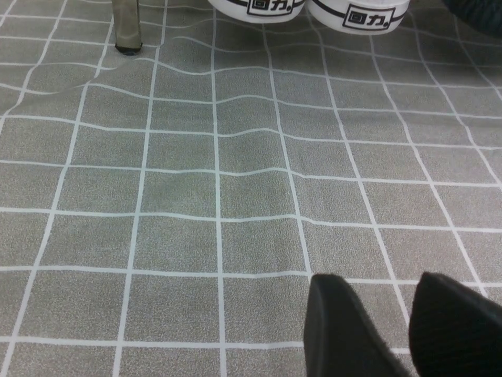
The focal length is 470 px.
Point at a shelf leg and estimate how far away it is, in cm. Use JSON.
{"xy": [126, 24], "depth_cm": 41.3}
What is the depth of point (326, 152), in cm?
35.0
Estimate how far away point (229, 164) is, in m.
0.332
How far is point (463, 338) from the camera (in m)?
0.097
